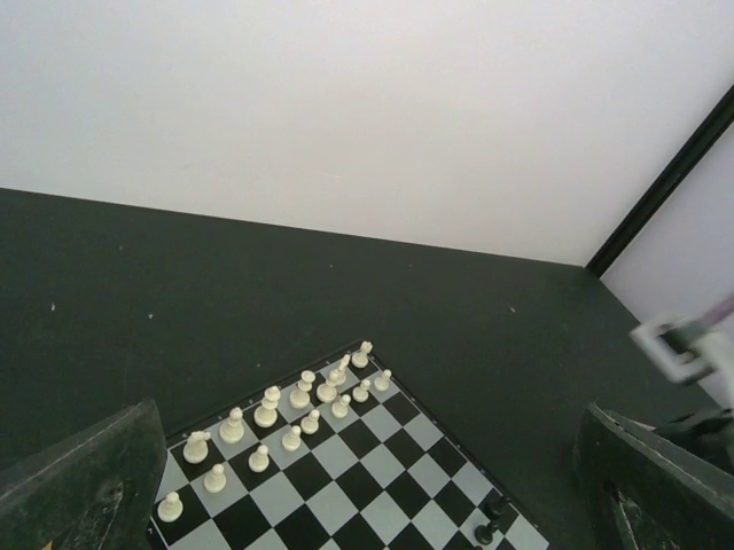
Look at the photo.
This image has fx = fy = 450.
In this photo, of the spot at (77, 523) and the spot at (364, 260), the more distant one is the spot at (364, 260).
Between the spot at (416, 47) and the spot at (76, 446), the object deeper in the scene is the spot at (416, 47).
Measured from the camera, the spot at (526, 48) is 60.9cm away.
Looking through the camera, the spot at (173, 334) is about 44.6cm away.
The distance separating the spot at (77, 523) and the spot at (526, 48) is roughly 69.5cm.
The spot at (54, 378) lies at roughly 36.9cm from the camera.
